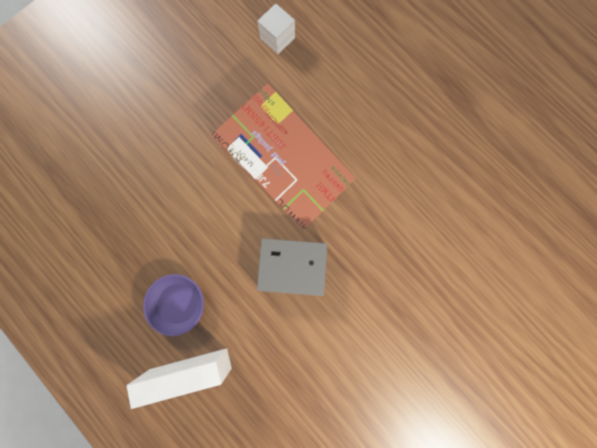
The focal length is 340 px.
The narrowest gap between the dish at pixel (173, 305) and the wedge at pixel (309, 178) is 13.3 cm.
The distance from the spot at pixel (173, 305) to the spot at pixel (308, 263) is 16.6 cm.
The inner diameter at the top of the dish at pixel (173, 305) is 6.4 cm.
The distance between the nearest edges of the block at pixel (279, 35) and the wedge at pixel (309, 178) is 5.7 cm.
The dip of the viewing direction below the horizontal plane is 83 degrees.
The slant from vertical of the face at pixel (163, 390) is 90 degrees.
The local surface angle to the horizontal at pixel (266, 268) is 0 degrees.
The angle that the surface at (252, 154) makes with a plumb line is 80 degrees.
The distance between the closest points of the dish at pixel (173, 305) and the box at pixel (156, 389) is 3.0 cm.
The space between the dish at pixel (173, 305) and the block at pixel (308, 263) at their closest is 6.3 cm.
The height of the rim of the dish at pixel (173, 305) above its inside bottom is 1.2 cm.
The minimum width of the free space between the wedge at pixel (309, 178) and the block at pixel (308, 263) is 1.6 cm.
